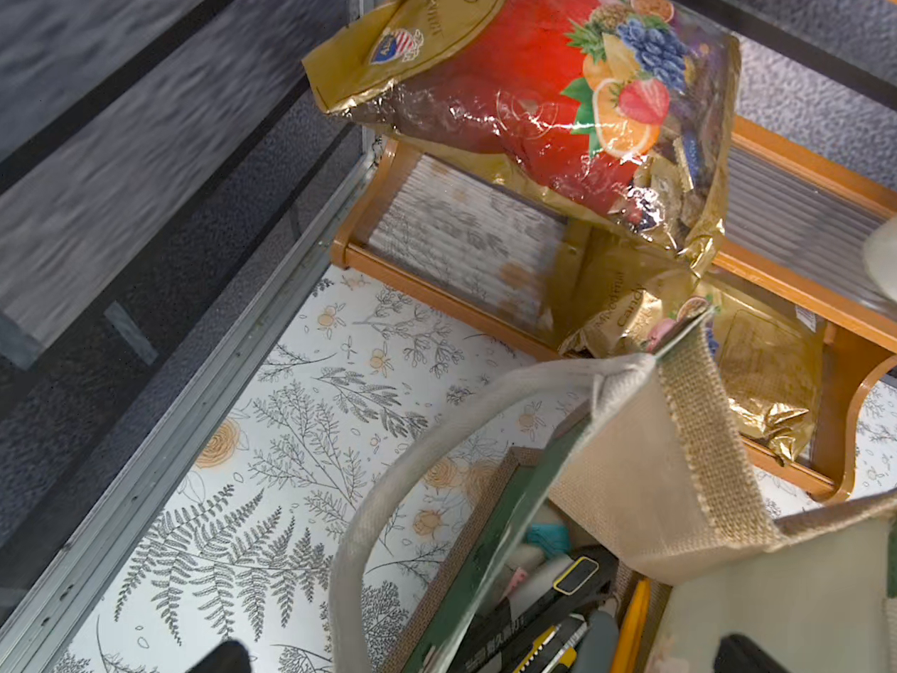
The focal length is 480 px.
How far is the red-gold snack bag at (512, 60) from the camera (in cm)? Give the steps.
Physical span ≈ 22.0 cm
Opposite edges: (384, 5), (725, 153)
Span in the image = √((725 − 384)² + (153 − 5)²) = 372 px
Distance = focal length × physical span ÷ span in the image = 480 × 22.0 ÷ 372 = 28.4 cm
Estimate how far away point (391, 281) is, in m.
0.427
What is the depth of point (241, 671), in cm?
9.3
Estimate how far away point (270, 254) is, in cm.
46.1
